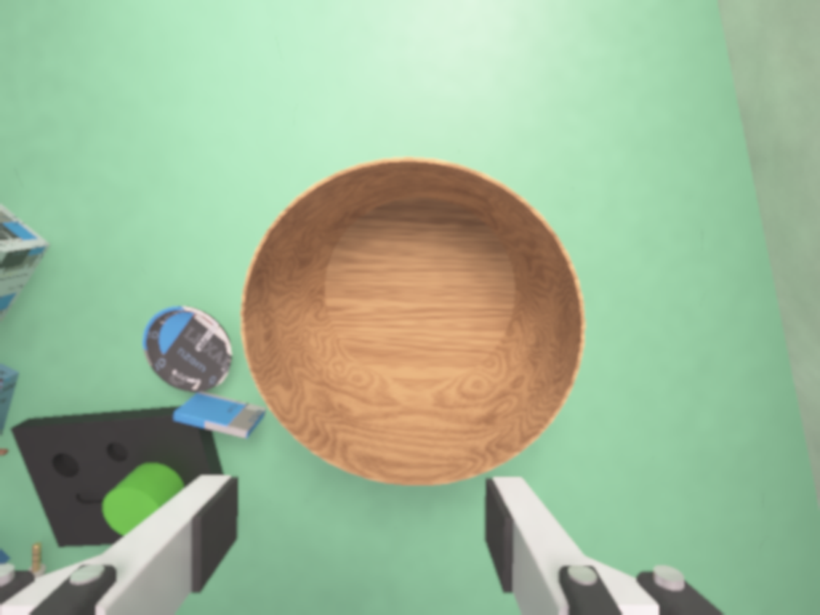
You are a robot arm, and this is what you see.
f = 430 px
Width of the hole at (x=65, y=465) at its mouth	2.2 cm
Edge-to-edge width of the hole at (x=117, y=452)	1.7 cm
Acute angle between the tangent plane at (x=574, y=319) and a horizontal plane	88°
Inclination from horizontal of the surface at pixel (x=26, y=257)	90°
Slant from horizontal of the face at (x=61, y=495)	0°
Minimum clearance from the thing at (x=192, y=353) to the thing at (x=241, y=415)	0.5 cm
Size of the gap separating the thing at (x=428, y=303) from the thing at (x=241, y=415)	6.8 cm
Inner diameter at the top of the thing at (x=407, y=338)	16.3 cm
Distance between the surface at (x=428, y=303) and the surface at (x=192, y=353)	17.9 cm
